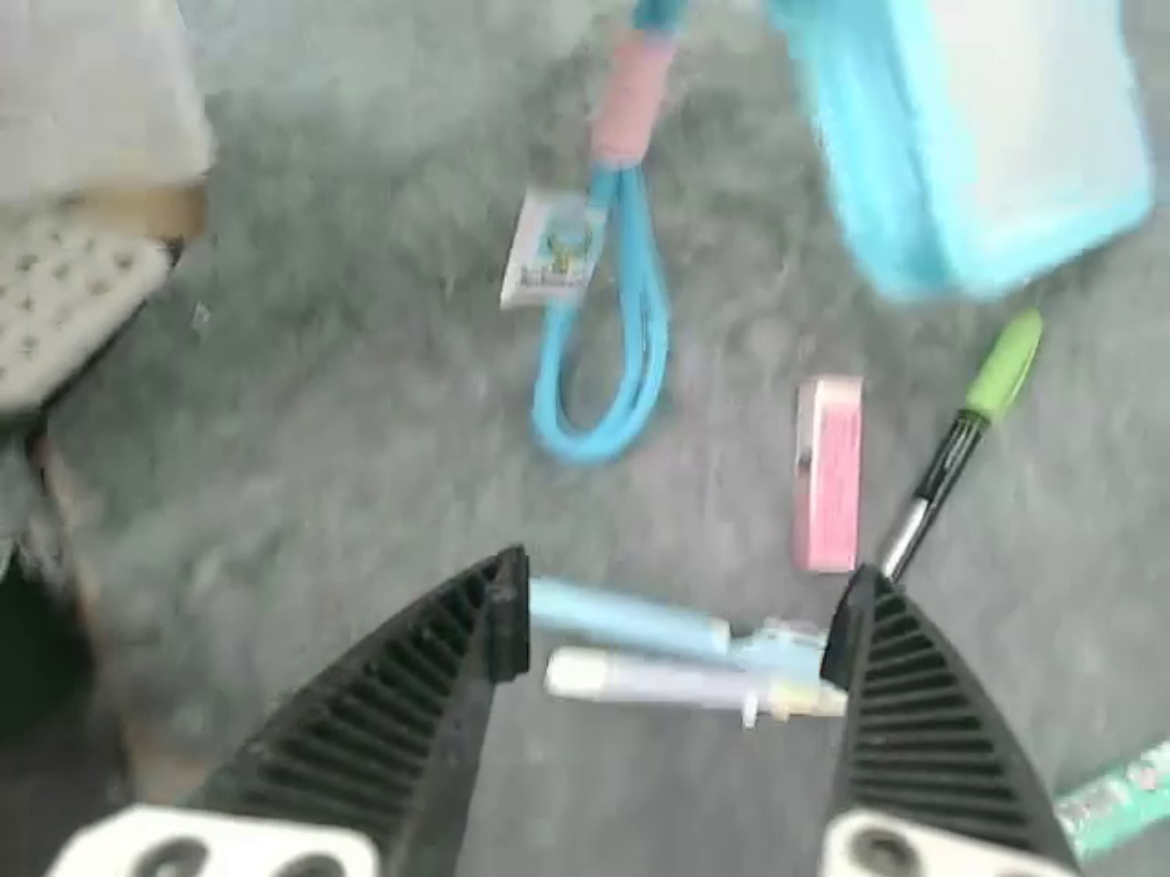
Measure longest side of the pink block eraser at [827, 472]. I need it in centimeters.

Taking its longest dimension, the pink block eraser at [827, 472] measures about 6.3 cm.

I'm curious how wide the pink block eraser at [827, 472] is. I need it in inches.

The real width of the pink block eraser at [827, 472] is roughly 0.8 in.

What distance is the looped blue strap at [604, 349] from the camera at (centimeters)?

The looped blue strap at [604, 349] appears at a camera distance of 26.1 cm.

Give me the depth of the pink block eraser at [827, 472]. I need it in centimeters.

From where the picture was taken, the pink block eraser at [827, 472] is about 26.3 cm away.

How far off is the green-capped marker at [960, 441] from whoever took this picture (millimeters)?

From the viewpoint of this photo, the green-capped marker at [960, 441] is 285 mm away.

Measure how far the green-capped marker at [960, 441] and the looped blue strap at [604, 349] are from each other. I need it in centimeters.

The actual distance between the green-capped marker at [960, 441] and the looped blue strap at [604, 349] is close to 12.9 cm.

